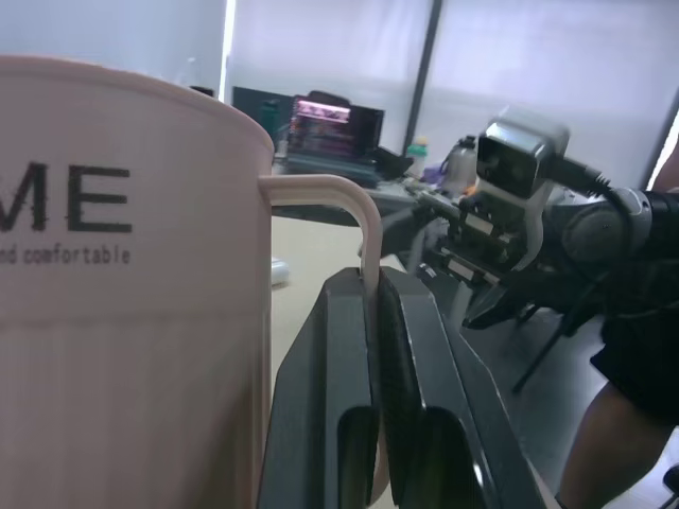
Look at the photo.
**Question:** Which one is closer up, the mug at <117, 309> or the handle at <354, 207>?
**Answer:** The nearer one is the mug.

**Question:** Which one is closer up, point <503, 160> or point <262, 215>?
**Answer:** The nearer one is point <262, 215>.

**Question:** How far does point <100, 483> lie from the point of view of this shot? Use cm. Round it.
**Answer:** It's 8cm away.

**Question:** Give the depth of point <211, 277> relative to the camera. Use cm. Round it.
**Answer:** The depth is 8cm.

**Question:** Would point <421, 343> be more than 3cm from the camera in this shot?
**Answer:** Yep

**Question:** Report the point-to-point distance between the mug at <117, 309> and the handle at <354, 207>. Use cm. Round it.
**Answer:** Approximately 5cm.

